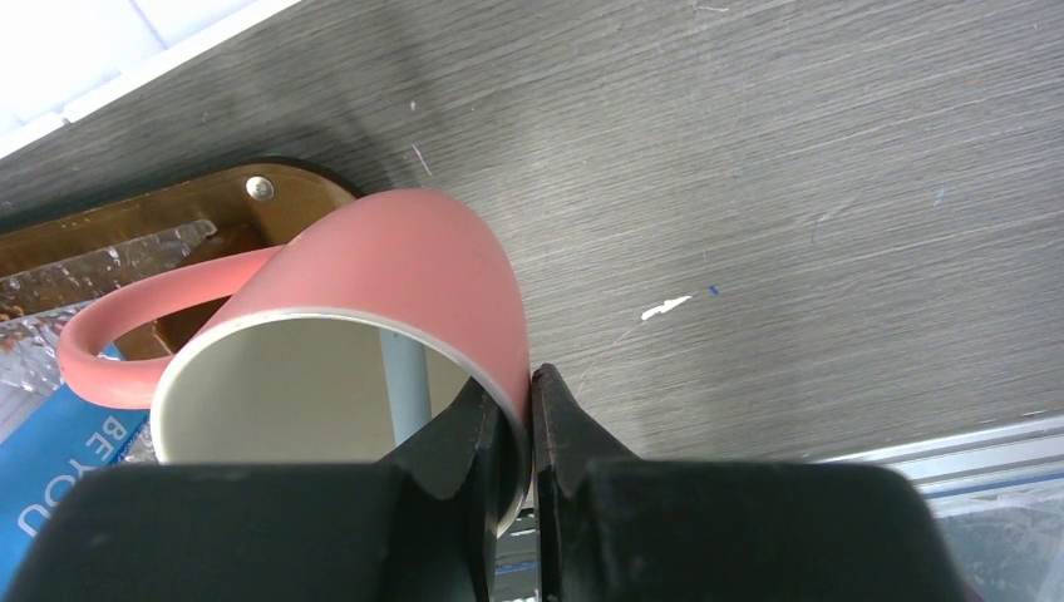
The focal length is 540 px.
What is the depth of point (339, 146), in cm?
24.8
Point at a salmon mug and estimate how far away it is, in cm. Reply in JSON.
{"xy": [370, 314], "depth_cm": 9.7}
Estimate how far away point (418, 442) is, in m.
0.09
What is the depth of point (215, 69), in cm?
22.9
